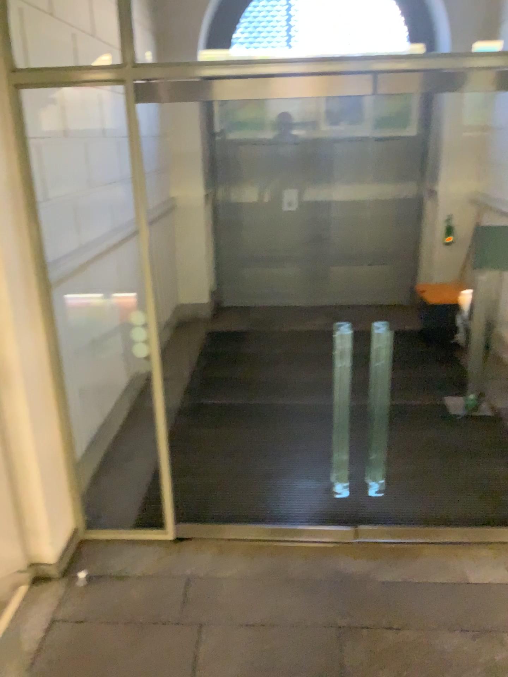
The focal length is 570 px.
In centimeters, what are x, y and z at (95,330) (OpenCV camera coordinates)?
(-130, 0, 468)

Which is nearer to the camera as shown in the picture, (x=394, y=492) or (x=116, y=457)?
(x=394, y=492)

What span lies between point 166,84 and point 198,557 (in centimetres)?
288

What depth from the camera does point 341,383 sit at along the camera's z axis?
3.56m

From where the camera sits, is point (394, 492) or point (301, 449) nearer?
point (394, 492)

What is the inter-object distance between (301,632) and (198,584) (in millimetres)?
708

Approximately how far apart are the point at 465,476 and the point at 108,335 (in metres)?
3.17

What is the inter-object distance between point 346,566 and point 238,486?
44.7 inches

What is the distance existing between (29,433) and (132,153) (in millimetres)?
1731

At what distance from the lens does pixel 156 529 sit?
3943mm

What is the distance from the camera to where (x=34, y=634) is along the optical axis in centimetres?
194

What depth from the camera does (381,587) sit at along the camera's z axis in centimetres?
345

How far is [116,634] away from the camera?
316cm

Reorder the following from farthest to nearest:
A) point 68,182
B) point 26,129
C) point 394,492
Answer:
point 394,492 > point 68,182 > point 26,129

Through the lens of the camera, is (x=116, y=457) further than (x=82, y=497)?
Yes

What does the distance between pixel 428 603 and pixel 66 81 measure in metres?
3.55

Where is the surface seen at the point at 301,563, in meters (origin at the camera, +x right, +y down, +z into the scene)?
(0.31, 1.50, 3.66)

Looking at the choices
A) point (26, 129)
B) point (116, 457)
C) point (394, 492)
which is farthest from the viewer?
point (116, 457)

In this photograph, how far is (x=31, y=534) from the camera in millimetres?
3520

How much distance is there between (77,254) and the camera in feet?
13.9

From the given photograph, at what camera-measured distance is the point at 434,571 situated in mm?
3551

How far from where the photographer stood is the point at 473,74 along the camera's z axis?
2.88 m

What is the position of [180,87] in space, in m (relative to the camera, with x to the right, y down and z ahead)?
(-0.38, -1.28, 2.98)
